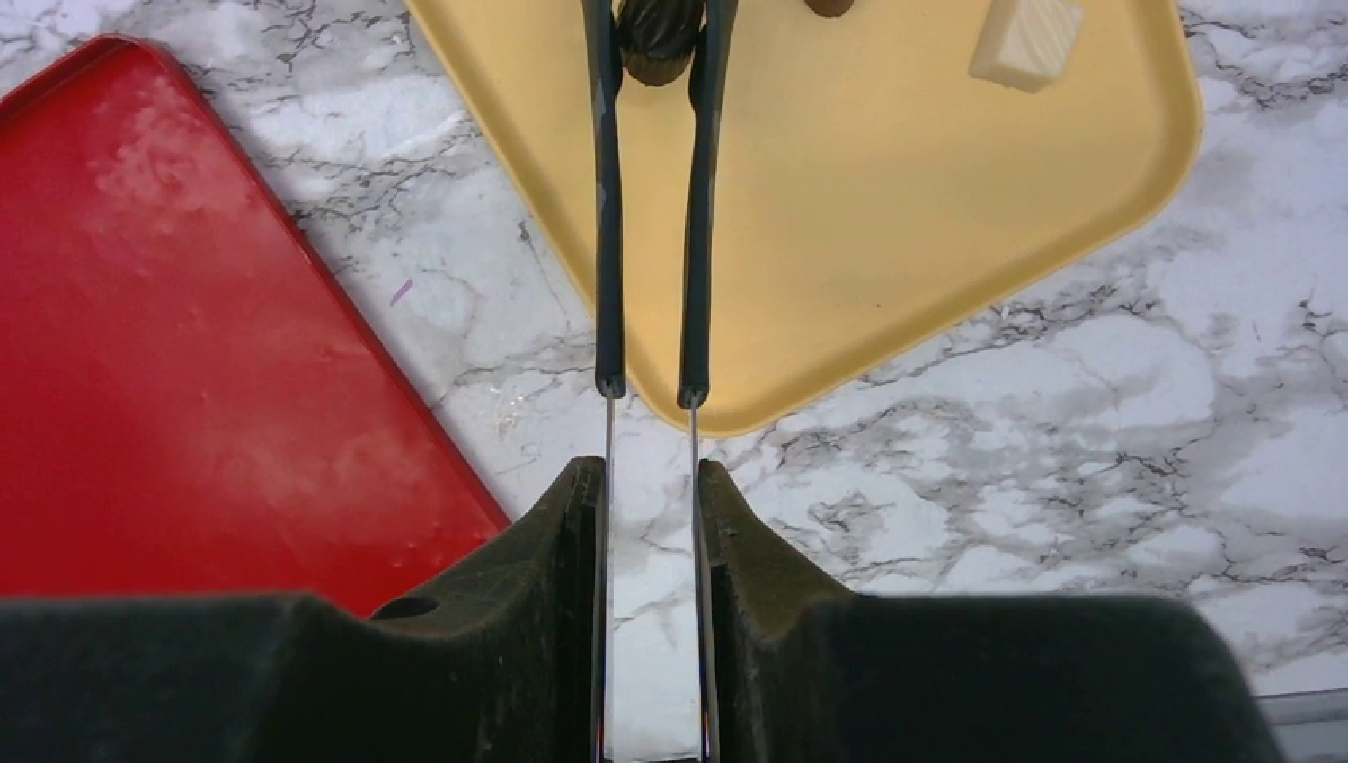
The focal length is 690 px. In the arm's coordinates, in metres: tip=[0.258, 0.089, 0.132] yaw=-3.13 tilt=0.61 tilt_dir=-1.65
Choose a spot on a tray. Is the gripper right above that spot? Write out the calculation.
Tray: at (919, 183)
Spot straight below the gripper: (646, 356)
Gap right in the image ≈ 0.101 m
Gap up in the image ≈ 0.062 m
Image right, in the arm's axes = (cos(yaw), sin(yaw)) = (cos(-3.13), sin(-3.13)) = (-1.000, -0.012)
Image up, in the arm's axes = (-sin(yaw), cos(yaw)) = (0.012, -1.000)
Move = gap right · image right + gap up · image up = 0.101 · (-1.000, -0.012) + 0.062 · (0.012, -1.000) = (-0.100, -0.063) m
Goal = tip + move = (0.258, 0.089) + (-0.100, -0.063) = (0.158, 0.026) m
Length of the move = √((-0.100)² + (-0.063)²) = 0.118 m
Lined up (within 0.02 m)? 0.118 ≥ 0.02, so no
